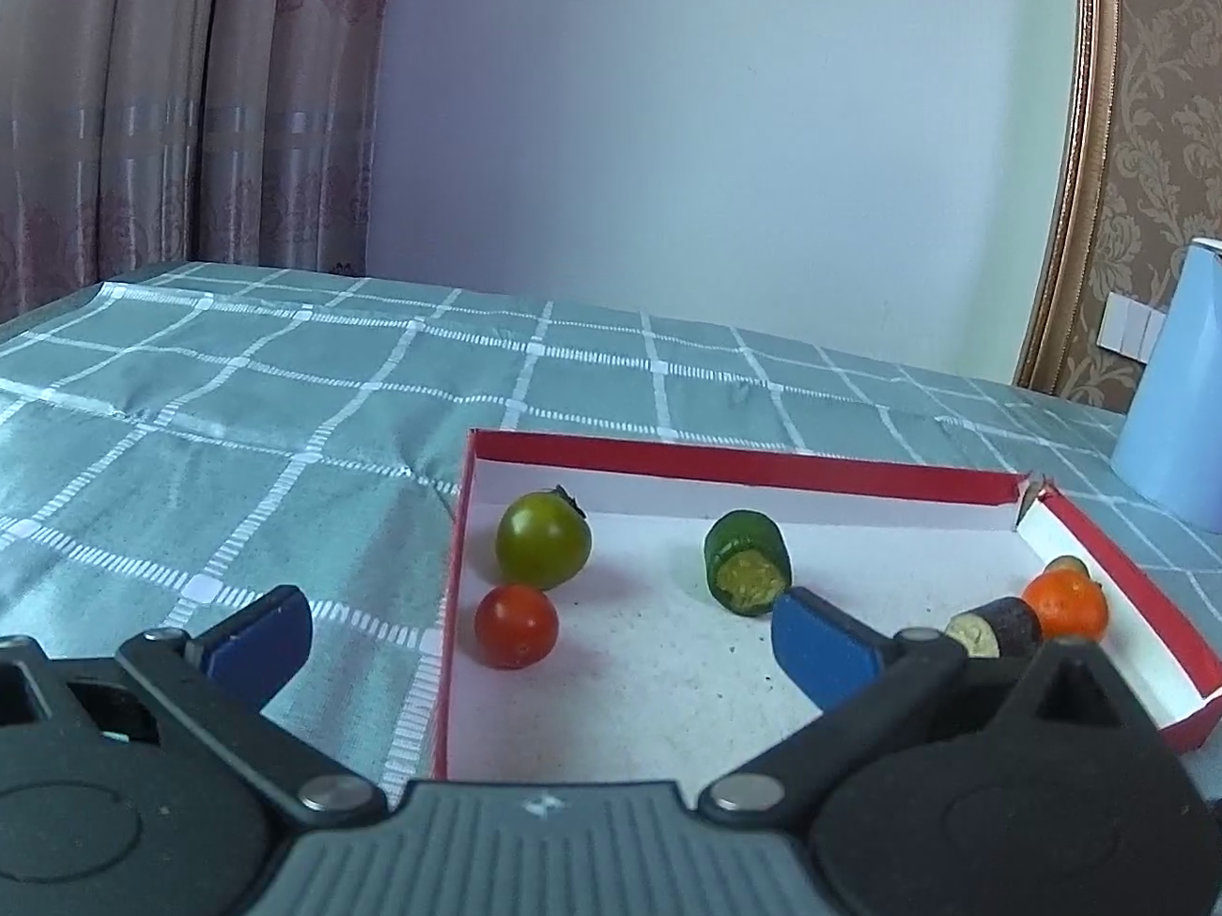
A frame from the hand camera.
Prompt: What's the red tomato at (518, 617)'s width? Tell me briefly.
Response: 2.6 centimeters or so.

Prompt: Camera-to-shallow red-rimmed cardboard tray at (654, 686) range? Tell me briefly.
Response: Approximately 21.3 centimeters.

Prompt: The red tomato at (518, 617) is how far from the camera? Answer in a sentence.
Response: I'd estimate 20.9 centimeters.

